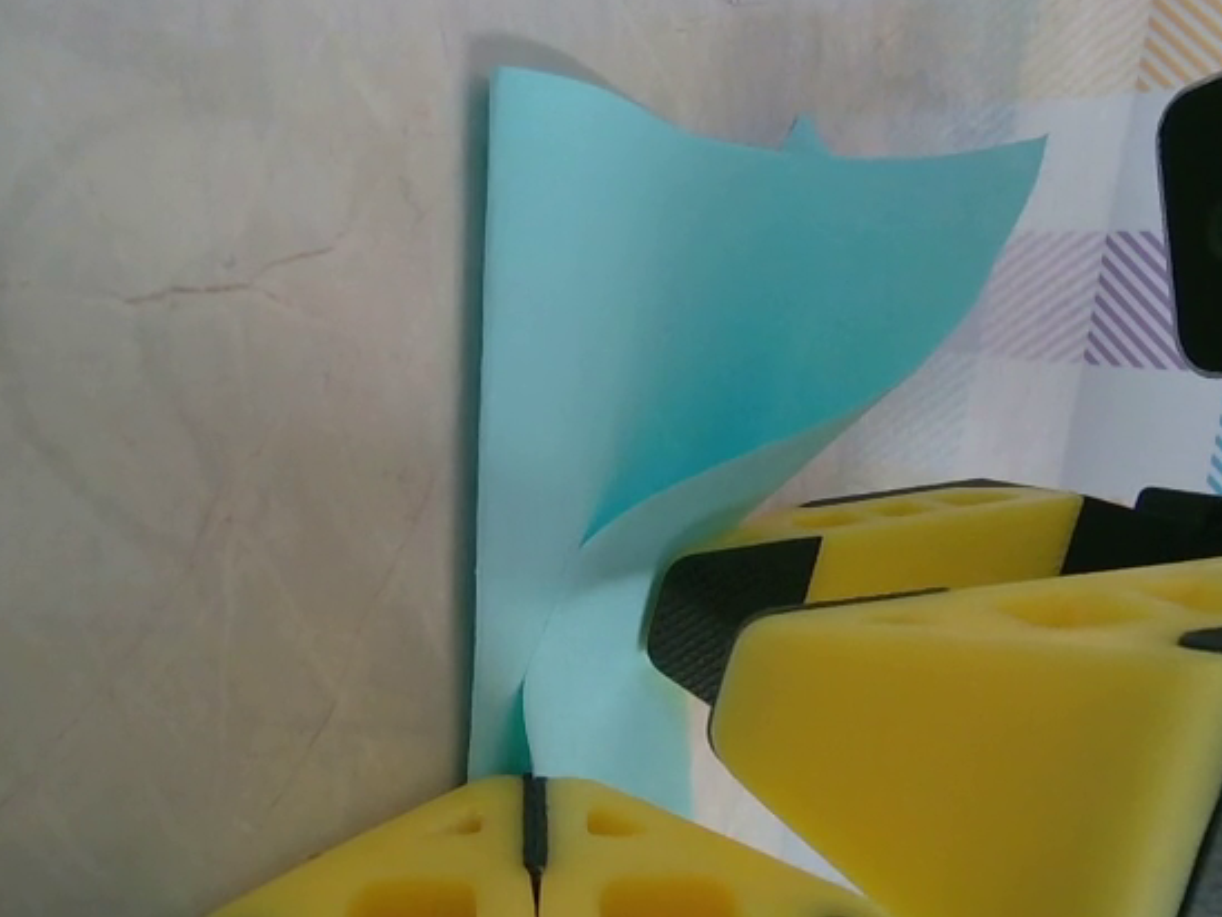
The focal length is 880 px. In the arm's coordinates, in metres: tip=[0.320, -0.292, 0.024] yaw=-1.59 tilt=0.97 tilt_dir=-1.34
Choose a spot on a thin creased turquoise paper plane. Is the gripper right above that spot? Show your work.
Thin creased turquoise paper plane: at (704, 303)
Where the gripper would land: (537, 827)
Gap right in the image ~ 0.038 m
Gap up in the image ~ 0.053 m
Image right, in the arm's axes = (cos(yaw), sin(yaw)) = (cos(-1.59), sin(-1.59)) = (-0.019, -1.000)
Image up, in the arm's axes = (-sin(yaw), cos(yaw)) = (1.000, -0.019)
Move = gap right * image right + gap up * image up = 0.038 * (-0.019, -1.000) + 0.053 * (1.000, -0.019) = (0.052, -0.039) m
New position = tip + move = (0.320, -0.292) + (0.052, -0.039) = (0.372, -0.331) m
Distance to move = sqrt(0.052**2 + (-0.039)**2) = 0.065 m
Lined up (within 0.02 m)? 0.065 >= 0.02, so no
